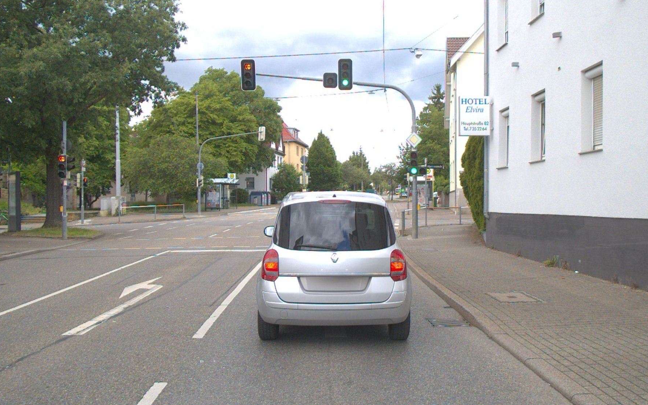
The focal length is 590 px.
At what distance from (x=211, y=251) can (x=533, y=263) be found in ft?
29.1

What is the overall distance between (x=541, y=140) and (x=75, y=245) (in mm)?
15609

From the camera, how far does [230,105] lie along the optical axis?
63.0 m

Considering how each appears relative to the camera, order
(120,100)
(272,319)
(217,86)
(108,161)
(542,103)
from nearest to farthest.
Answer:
1. (272,319)
2. (542,103)
3. (120,100)
4. (108,161)
5. (217,86)

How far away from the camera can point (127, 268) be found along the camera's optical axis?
13.2m

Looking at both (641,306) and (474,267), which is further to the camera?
(474,267)

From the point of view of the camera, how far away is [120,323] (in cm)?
730

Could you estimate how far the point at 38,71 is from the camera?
19.9m

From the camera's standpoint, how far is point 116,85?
84.0 feet

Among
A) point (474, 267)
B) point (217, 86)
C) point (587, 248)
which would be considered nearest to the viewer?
point (587, 248)

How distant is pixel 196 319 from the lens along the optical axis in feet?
24.5

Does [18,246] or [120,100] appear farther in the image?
[120,100]

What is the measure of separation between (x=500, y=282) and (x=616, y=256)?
6.13 ft

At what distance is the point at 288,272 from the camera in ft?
19.2

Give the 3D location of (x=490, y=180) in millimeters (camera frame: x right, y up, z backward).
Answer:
(4509, 566, -15836)

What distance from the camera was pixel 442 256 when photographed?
13898mm

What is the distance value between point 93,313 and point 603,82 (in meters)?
8.83

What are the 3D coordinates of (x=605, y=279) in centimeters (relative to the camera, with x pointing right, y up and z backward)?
(468, -121, -968)

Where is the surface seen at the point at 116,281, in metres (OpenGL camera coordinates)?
(-3.84, -1.40, -11.05)

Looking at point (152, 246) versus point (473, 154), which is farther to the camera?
point (152, 246)

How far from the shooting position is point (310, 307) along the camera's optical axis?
5.75 m

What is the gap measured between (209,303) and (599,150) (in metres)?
6.85

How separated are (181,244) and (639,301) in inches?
597
